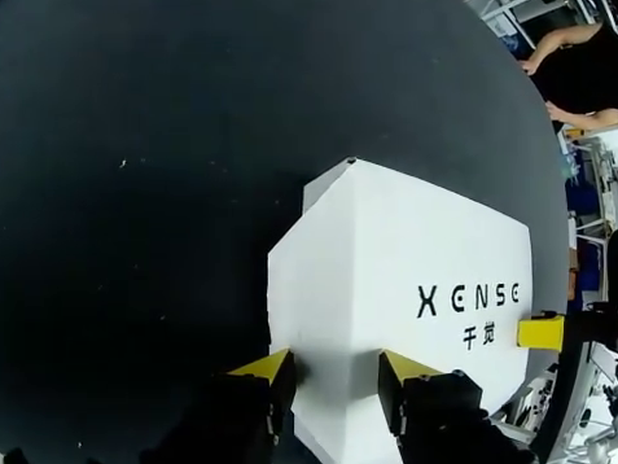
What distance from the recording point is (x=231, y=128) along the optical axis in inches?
5.07

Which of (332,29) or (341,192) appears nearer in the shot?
(341,192)

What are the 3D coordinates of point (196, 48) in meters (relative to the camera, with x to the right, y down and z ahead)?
(-0.068, -0.106, 0.123)

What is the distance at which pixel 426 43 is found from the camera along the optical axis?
21.8 cm

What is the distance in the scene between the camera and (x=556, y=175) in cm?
40.1

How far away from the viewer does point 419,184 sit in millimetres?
119

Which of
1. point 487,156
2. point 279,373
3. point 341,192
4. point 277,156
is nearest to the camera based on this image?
point 279,373

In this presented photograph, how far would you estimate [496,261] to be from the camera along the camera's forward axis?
151 millimetres

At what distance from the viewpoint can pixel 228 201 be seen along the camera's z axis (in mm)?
125

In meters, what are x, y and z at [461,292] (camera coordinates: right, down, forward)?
(0.079, 0.031, 0.124)

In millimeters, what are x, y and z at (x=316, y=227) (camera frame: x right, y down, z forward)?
(3, -2, 108)

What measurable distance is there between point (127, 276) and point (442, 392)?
12.9cm

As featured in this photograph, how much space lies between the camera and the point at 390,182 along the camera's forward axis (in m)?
0.112

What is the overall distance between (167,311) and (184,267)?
2.1cm

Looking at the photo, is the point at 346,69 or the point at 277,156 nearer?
the point at 277,156

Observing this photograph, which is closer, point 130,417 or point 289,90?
point 130,417

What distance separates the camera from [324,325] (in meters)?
0.100

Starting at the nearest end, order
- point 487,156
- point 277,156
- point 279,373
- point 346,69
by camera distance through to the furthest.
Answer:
point 279,373, point 277,156, point 346,69, point 487,156

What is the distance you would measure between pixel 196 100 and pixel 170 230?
0.221ft

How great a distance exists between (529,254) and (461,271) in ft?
0.400

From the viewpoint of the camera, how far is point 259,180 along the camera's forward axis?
0.436ft

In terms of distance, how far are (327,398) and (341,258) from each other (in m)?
0.057

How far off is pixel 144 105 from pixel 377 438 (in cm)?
19.4
